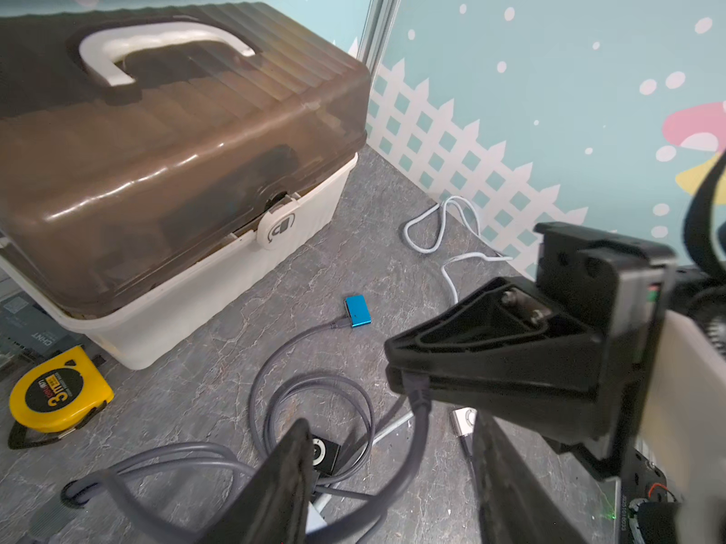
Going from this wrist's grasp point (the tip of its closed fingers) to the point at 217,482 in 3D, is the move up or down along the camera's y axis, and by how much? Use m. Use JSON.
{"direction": "down", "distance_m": 0.138}

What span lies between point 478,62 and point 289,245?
423mm

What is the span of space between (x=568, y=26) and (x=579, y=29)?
0.014 metres

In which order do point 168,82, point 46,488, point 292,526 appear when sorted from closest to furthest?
point 292,526 → point 168,82 → point 46,488

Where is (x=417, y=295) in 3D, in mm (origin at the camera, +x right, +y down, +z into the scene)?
(91, 35, 490)

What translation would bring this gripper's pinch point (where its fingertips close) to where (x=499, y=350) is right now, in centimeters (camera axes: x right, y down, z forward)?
(4.5, -2.0, 1.9)

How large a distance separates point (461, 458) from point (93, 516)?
1.187ft

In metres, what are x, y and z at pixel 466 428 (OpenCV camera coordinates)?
(0.136, 0.190, 0.391)

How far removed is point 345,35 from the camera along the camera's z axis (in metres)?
0.520

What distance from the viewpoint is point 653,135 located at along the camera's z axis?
15.66 inches

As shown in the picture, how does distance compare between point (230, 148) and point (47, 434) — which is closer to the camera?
point (230, 148)

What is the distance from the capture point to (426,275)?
517 millimetres

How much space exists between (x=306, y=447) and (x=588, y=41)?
56.7 centimetres

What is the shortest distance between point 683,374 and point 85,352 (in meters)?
0.429

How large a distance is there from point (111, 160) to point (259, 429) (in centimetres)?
26.7

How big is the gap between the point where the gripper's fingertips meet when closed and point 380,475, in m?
0.301

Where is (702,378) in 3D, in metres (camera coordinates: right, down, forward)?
(0.106, 0.031, 0.086)

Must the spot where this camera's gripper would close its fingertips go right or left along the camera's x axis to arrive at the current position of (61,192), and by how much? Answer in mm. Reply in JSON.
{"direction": "left", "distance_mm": 166}

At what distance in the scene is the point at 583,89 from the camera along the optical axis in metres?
0.421

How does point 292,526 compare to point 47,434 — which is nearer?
point 292,526

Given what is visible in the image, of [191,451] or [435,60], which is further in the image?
[435,60]

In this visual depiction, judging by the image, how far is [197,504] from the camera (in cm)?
29.5

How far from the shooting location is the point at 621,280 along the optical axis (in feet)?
0.323

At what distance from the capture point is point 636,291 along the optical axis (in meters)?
0.100

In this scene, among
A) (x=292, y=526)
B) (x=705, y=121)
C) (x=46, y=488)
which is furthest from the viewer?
(x=705, y=121)

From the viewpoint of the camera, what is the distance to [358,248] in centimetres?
50.2

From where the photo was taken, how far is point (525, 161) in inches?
20.57
